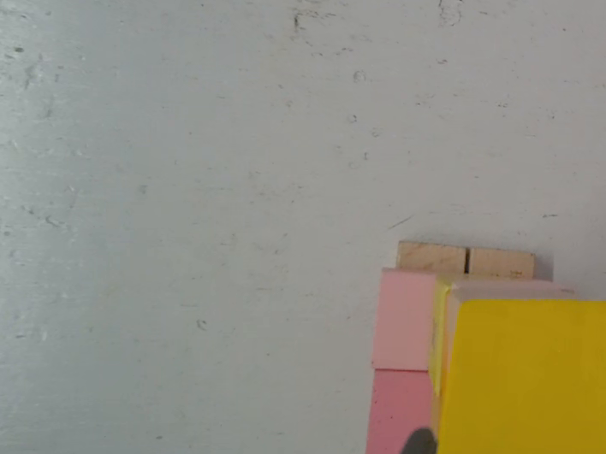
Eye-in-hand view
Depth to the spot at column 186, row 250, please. 0.239 metres
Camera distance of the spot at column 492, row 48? 0.225 metres
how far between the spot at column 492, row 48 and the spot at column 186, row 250 0.138 metres
